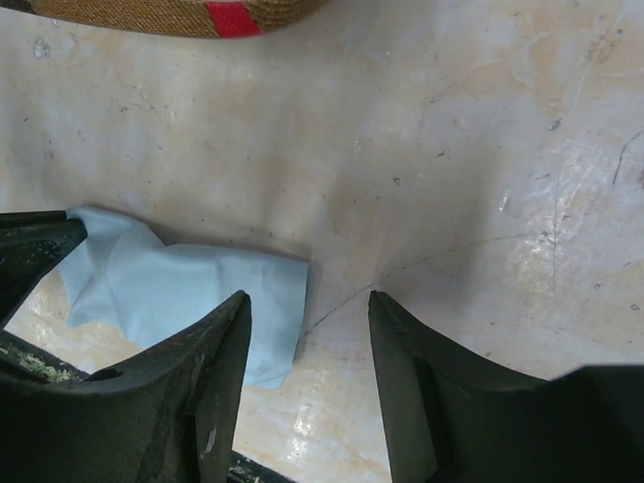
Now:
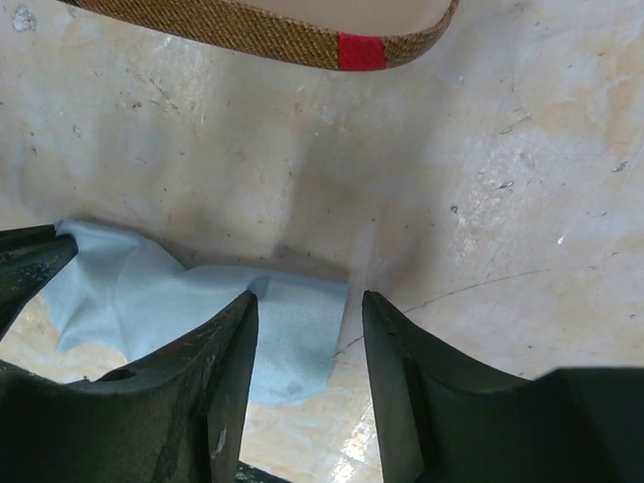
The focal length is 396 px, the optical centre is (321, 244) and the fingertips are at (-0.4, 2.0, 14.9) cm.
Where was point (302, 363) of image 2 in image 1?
[270, 342]
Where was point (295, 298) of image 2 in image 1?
[262, 277]
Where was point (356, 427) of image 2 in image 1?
[333, 414]
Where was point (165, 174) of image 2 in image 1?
[149, 167]
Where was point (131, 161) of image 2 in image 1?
[122, 158]
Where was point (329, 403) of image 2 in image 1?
[304, 387]
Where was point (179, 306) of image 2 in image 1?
[163, 282]
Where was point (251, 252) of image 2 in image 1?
[221, 233]
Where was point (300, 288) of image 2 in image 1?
[266, 267]
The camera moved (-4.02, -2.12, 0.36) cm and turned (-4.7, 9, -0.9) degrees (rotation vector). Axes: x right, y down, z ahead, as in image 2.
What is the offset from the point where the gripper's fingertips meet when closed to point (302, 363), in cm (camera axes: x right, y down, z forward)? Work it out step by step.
Same point in image 1: (270, 342)
Lens distortion: small
Corrected for the turn = (270, 342) rotated by (4.7, -9, 0.9) degrees = (205, 309)
Parallax in x = 205 − 302 = -97 px
Pixels from centre = 205 − 321 = -116 px
Depth = (focal length × move right − pixels from centre × move ahead) / parallax = (396 × (-4.02) − (-116) × 0.36) / (-97) = (-1591.92 − (-41.76)) / (-97) = -1550.16 / (-97) = 16.0 cm
Right of the camera = (x − centre x) × depth / focal length = (302 − 321) × 16.0 / 396 = -0.8 cm
Down from the camera = (y − centre y) × depth / focal length = (363 − 244) × 16.0 / 396 = 4.8 cm
From the fingertips = (right, down, depth) − fingertips = (-0.8, 4.8, 16.0) − (-0.4, 2.0, 14.9) = (-0.4, 2.8, 1.1) cm
If I closed now, would that point be between the fingertips? no
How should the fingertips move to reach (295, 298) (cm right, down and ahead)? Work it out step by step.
Same point in image 1: (262, 277)
Lens distortion: small
Corrected for the turn = (262, 277) rotated by (4.7, -9, 0.9) degrees = (196, 244)
Parallax in x = 196 − 295 = -99 px
Pixels from centre = 196 − 321 = -125 px
Depth = (focal length × move right − pixels from centre × move ahead) / parallax = (396 × (-4.02) − (-125) × 0.36) / (-99) = (-1591.92 − (-45)) / (-99) = -1546.92 / (-99) = 15.6 cm
Right of the camera = (x − centre x) × depth / focal length = (295 − 321) × 15.6 / 396 = -1.0 cm
Down from the camera = (y − centre y) × depth / focal length = (298 − 244) × 15.6 / 396 = 2.1 cm
From the fingertips = (right, down, depth) − fingertips = (-1.0, 2.1, 15.6) − (-0.4, 2.0, 14.9) = (-0.6, 0.1, 0.7) cm
If I closed now, would that point be between the fingertips? yes
